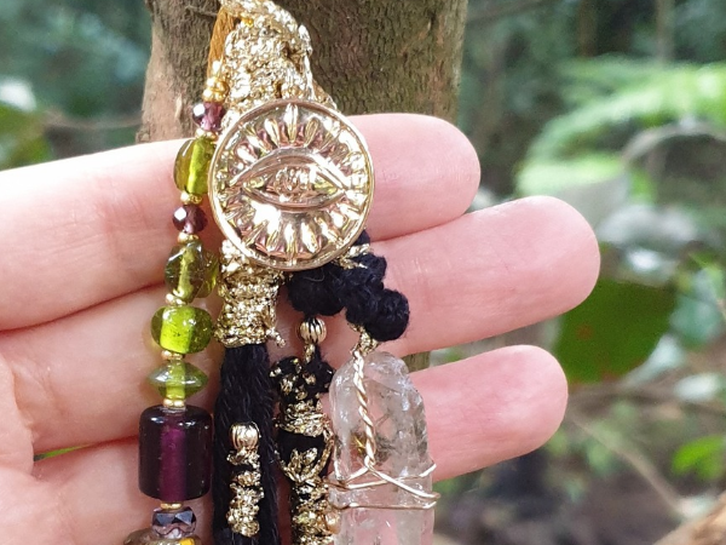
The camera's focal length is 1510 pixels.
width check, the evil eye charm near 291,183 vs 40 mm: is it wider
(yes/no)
no

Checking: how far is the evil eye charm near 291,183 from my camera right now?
19.6 cm

